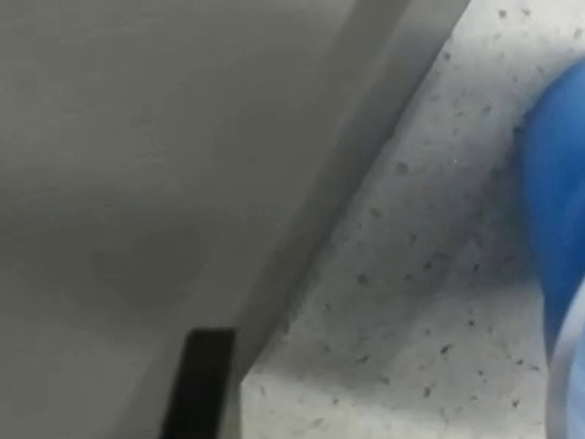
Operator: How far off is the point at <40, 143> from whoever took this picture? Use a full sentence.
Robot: The range from the camera to the point at <40, 143> is 10.3 in.
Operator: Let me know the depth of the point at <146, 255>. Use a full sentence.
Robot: The z-distance from the camera to the point at <146, 255> is 10.7 in.
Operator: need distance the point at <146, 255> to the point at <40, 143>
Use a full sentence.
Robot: The point at <146, 255> and the point at <40, 143> are 1.5 in apart.
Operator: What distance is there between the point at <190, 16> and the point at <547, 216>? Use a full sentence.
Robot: The distance separating the point at <190, 16> and the point at <547, 216> is roughly 3.8 in.
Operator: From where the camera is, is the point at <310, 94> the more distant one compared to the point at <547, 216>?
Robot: Yes.
